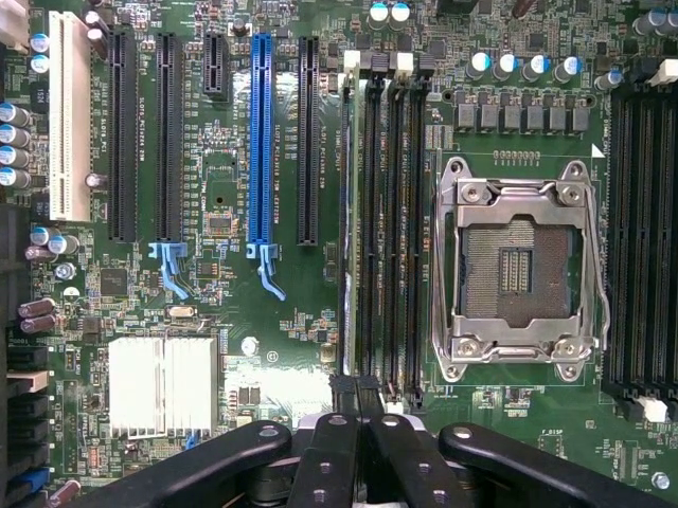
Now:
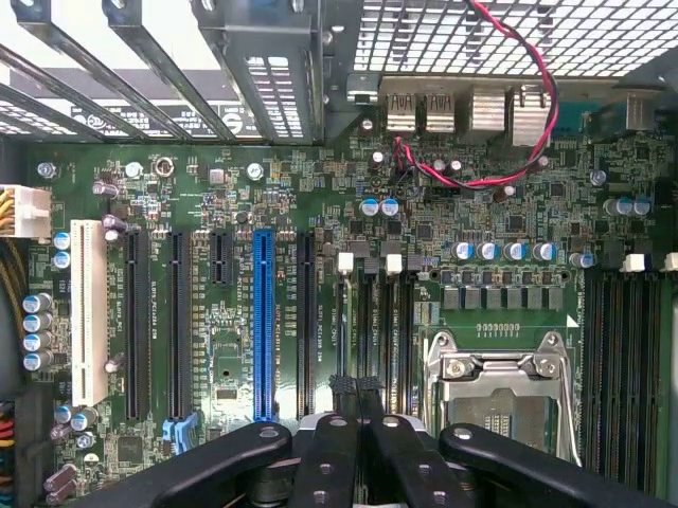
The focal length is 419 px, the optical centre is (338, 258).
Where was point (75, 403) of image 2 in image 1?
[53, 216]
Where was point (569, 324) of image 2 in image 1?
[594, 154]
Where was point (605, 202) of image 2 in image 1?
[635, 21]
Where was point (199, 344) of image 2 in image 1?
[191, 167]
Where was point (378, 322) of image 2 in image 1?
[386, 145]
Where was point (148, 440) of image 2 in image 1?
[134, 273]
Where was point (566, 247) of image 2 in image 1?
[591, 68]
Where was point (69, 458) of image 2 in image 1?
[47, 292]
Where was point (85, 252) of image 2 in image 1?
[65, 50]
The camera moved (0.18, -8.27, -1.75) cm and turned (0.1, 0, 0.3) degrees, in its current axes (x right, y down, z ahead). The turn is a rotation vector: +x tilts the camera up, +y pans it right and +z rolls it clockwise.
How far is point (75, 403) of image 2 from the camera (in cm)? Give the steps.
Match in image 1: (53, 216)
Lens distortion: small
Without the rotation = (53, 216) rotated by (-0.1, 0, -0.3) degrees = (53, 218)
Disparity in y = 218 - 403 = -185 px
Pixels from centre = 218 - 258 = -40 px
Depth = (focal length * move down - pixels from centre * move ahead) / disparity = (419 * (-8.27) - (-40) * (-1.75)) / (-185) = (-3465.13 - 70) / (-185) = -3535.13 / (-185) = 19.1 cm
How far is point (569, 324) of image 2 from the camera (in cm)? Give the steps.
Match in image 1: (594, 154)
Lens distortion: small
Without the rotation = (594, 154) rotated by (-0.1, 0, -0.3) degrees = (593, 153)
Disparity in y = 153 - 324 = -171 px
Pixels from centre = 153 - 258 = -105 px
Depth = (focal length * move down - pixels from centre * move ahead) / disparity = (419 * (-8.27) - (-105) * (-1.75)) / (-171) = (-3465.13 - 183.75) / (-171) = -3648.88 / (-171) = 21.3 cm
